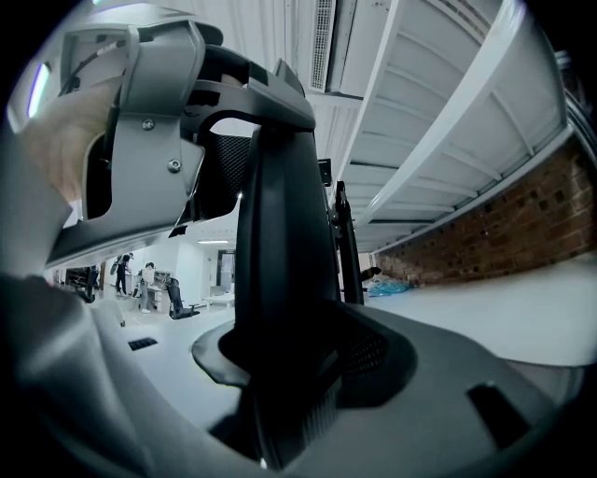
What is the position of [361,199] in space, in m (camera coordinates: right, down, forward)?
(0.558, -0.331, 1.251)

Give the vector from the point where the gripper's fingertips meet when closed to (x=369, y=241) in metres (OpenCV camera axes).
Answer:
(0.551, 0.003, 0.961)

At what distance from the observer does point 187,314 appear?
6.842ft

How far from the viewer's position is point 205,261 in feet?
15.44

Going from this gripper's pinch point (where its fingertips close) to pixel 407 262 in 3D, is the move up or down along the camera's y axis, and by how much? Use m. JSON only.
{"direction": "down", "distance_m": 0.199}

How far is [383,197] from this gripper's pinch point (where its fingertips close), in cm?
50.6

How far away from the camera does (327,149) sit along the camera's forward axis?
6.073 ft

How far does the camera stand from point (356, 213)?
1.55 metres

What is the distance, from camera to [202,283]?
4406 millimetres

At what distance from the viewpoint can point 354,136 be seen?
2.094 ft

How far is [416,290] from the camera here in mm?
680

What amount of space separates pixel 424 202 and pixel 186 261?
18.804 feet

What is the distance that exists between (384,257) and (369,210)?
3.642ft

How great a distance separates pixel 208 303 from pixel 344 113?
3.93 m

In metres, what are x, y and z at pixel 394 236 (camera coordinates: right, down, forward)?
(0.729, 0.018, 1.004)

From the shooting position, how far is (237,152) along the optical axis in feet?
0.38

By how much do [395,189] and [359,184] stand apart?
71.2 cm

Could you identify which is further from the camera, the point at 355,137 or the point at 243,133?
the point at 243,133

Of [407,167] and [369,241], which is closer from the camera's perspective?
[407,167]

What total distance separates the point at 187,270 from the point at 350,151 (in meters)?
5.51

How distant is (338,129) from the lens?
1.51 metres

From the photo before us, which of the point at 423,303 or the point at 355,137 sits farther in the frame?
the point at 355,137

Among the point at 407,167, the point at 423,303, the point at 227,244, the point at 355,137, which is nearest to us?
the point at 407,167

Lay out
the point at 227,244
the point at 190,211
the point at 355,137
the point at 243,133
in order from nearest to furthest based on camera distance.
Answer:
the point at 190,211, the point at 355,137, the point at 243,133, the point at 227,244

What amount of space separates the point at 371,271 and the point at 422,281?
51.0 cm

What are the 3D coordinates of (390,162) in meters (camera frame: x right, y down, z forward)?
(0.604, -0.491, 0.814)

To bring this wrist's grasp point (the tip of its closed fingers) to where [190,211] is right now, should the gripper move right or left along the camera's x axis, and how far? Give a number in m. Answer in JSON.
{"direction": "left", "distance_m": 0.072}
